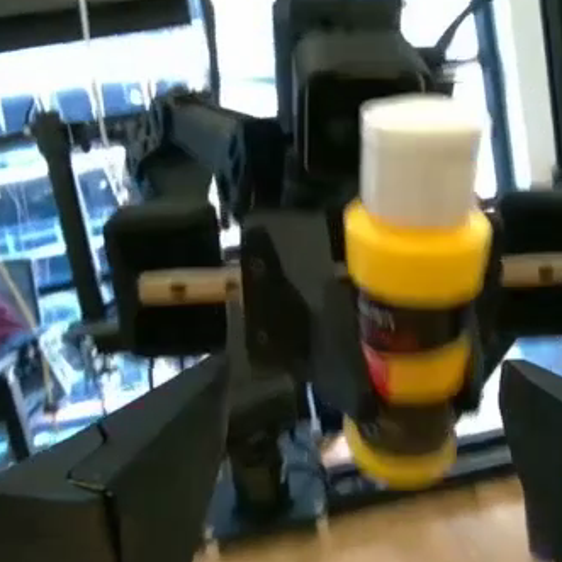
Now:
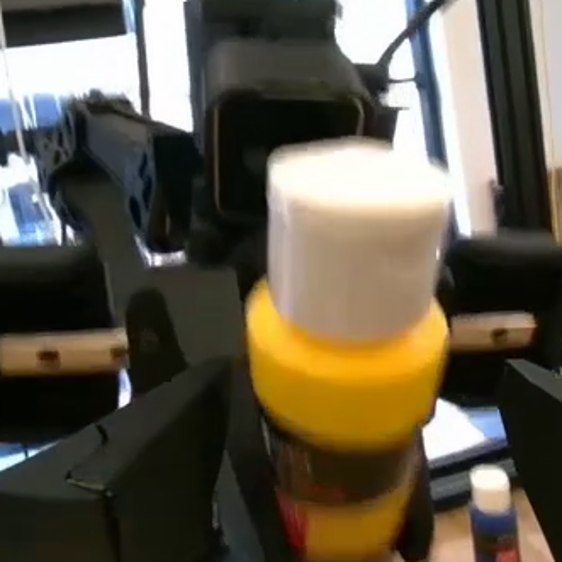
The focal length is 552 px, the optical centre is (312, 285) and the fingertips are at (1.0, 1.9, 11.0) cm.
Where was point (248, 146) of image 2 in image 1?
[331, 118]
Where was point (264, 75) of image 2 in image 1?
[342, 60]
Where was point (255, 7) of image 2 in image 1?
[333, 6]
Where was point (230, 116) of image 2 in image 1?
[316, 94]
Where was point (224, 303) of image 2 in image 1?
[317, 239]
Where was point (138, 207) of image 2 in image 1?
[226, 183]
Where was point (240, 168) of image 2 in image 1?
[324, 137]
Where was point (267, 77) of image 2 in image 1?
[345, 61]
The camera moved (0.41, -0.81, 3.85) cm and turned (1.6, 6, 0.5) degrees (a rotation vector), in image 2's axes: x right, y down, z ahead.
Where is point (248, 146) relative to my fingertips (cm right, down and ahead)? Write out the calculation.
In image 1: (331, 118)
Lens distortion: small
With the camera's turn undone = (331, 118) rotated by (-1.6, -6, -0.5) degrees = (272, 134)
Shift in x = 272 − 248 = 24 px
Pixels from centre = 272 − 312 = -40 px
Depth = (focal length × move right − pixels from centre × move ahead) / shift = (552 × 0.41 − (-40) × 3.85) / 24 = (226.32 − (-154)) / 24 = 380.32 / 24 = 15.8 cm
Right of the camera = (x − centre x) × depth / focal length = (248 − 312) × 15.8 / 552 = -1.8 cm
Down from the camera = (y − centre y) × depth / focal length = (146 − 285) × 15.8 / 552 = -4.0 cm
From the fingertips = (right, down, depth) − fingertips = (-1.8, -4.0, 15.8) − (1.0, 1.9, 11.0) = (-2.8, -5.9, 4.8) cm
Between the fingers? no
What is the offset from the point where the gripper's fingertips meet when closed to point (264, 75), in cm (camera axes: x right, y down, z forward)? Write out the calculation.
In image 1: (342, 60)
Lens distortion: too large to triangulate
Depth by eye ≈ 15.4 cm
Right of the camera = (x − centre x) × depth / focal length = (264 − 312) × 15.4 / 552 = -1.3 cm
Down from the camera = (y − centre y) × depth / focal length = (75 − 285) × 15.4 / 552 = -5.9 cm
From the fingertips = (right, down, depth) − fingertips = (-1.3, -5.9, 15.4) − (1.0, 1.9, 11.0) = (-2.3, -7.8, 4.4) cm
Between the fingers? no
